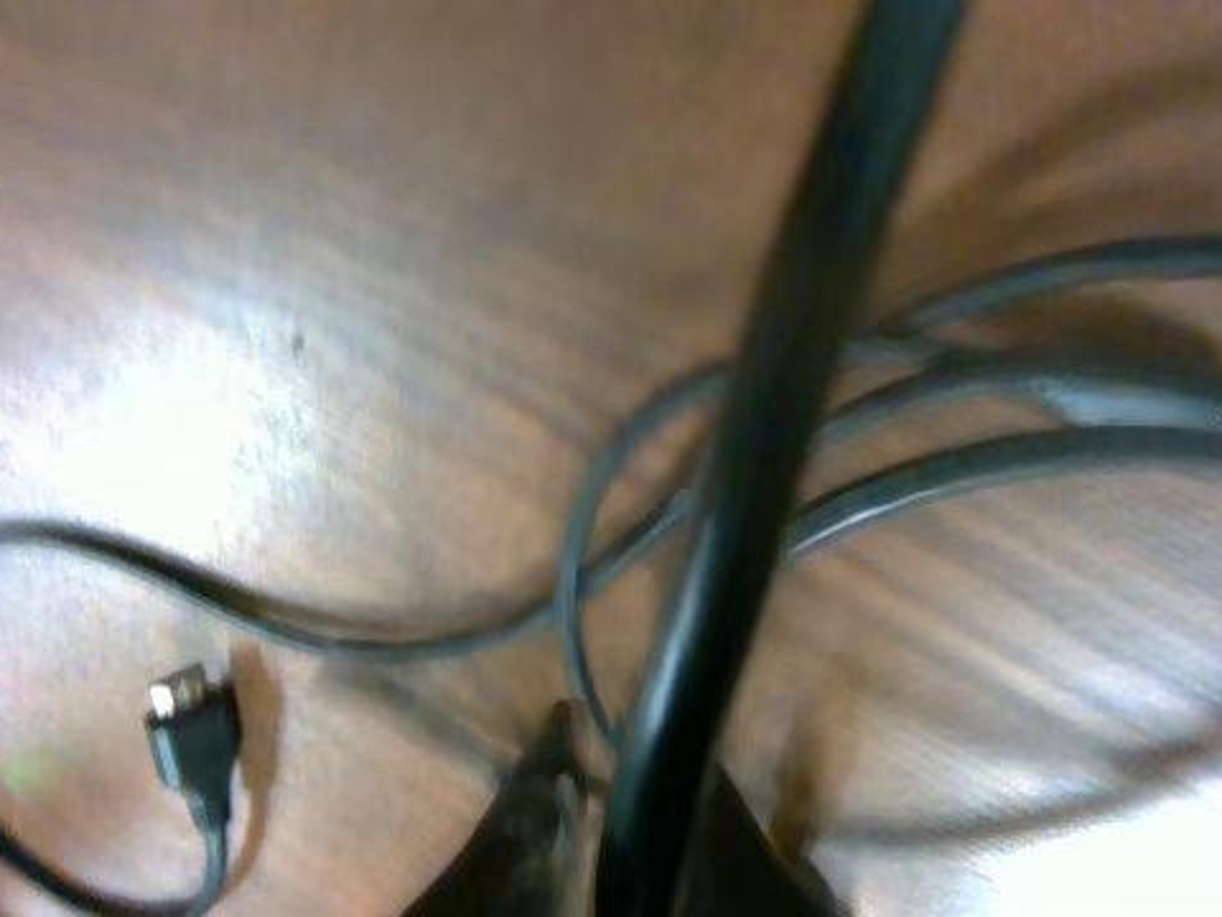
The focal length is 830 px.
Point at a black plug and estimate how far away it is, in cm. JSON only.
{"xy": [194, 734], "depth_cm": 23.5}
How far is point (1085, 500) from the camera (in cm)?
14.9
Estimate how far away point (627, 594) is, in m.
0.187
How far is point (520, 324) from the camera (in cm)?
17.6
